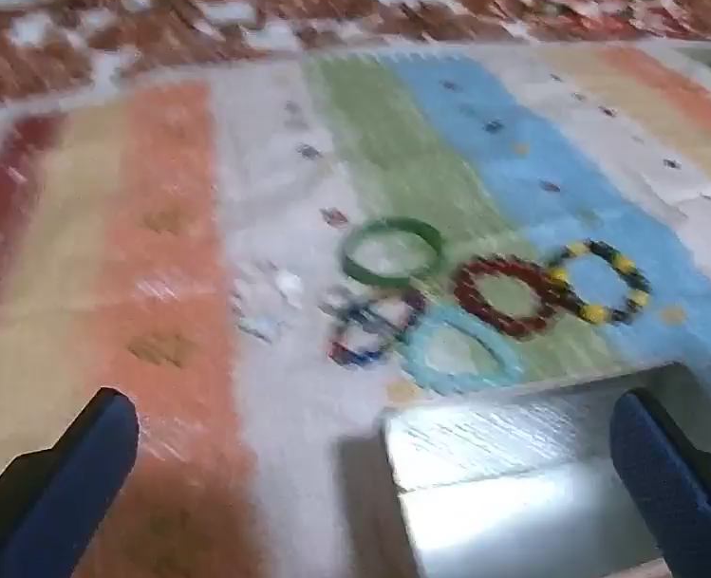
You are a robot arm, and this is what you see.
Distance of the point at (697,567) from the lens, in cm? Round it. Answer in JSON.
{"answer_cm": 7}
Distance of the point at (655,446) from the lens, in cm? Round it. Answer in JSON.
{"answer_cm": 9}
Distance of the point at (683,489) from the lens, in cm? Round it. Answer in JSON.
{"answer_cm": 8}
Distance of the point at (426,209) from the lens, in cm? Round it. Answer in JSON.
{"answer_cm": 46}
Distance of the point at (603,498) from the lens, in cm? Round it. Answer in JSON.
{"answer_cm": 26}
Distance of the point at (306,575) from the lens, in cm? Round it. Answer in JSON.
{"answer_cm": 23}
